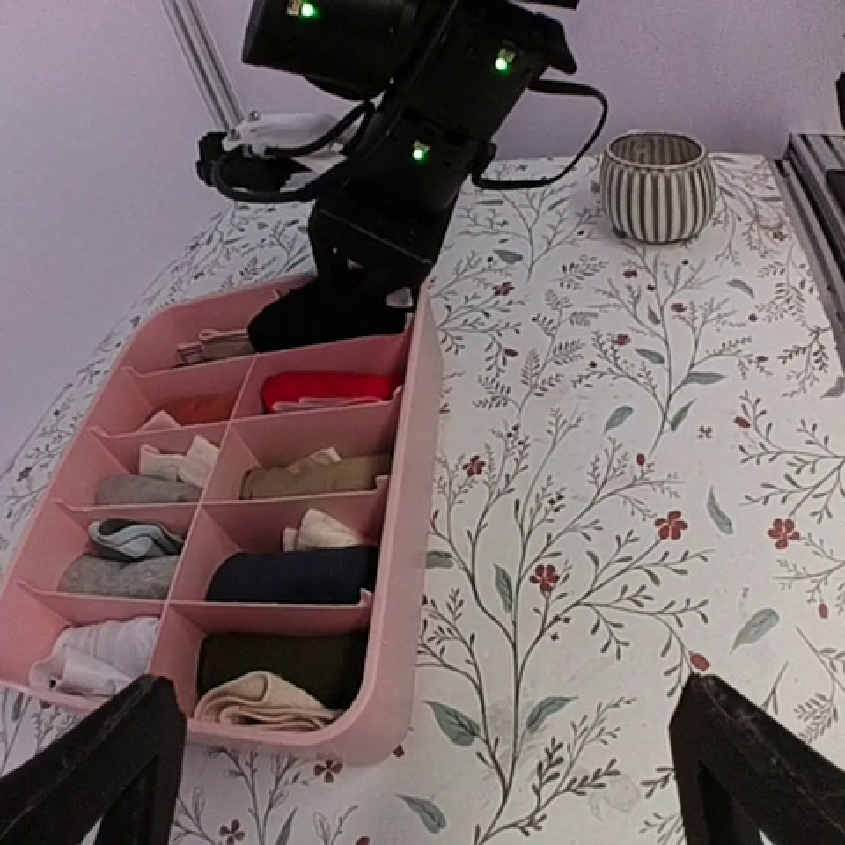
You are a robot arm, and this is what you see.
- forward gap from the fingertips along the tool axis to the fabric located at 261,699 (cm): 9
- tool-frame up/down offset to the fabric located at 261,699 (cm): 12 down
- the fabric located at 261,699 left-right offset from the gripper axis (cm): 7 to the left
